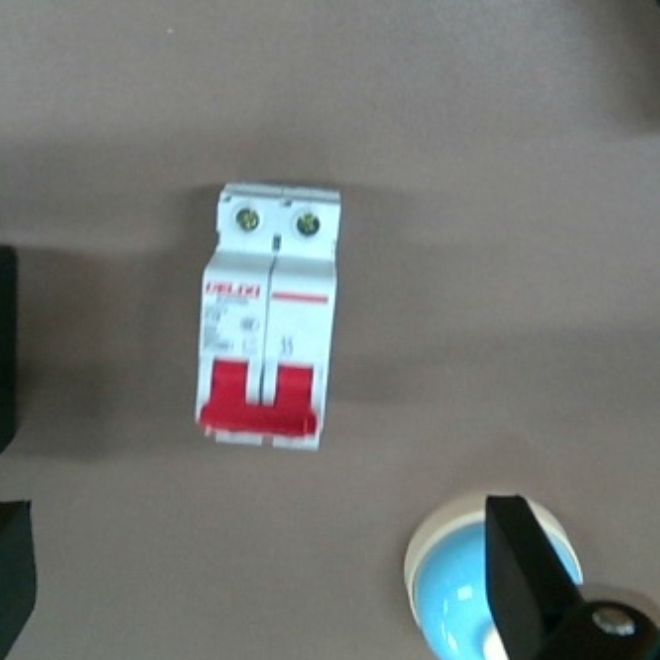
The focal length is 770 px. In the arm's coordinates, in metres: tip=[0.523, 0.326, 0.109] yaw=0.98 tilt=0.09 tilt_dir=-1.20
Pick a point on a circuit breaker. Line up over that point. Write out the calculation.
Circuit breaker: at (264, 318)
Going straight down, the gripper lands at: (276, 422)
Gap right in the picture ≈ -0.003 m
Gap up in the picture ≈ 0.028 m
Picture right, in the arm's axes = (cos(yaw), sin(yaw)) = (cos(0.98), sin(0.98)) = (0.557, 0.830)
Picture up, in the arm's axes = (-sin(yaw), cos(yaw)) = (-0.830, 0.557)
Move = gap right × picture right + gap up × picture up = -0.003 × (0.557, 0.830) + 0.028 × (-0.830, 0.557) = (-0.025, 0.013) m
Target = tip + move = (0.523, 0.326) + (-0.025, 0.013) = (0.498, 0.339) m
Distance to move = √((-0.025)² + 0.013²) = 0.028 m
Lined up before moving (within 0.02 m)? 0.028 ≥ 0.02, so no
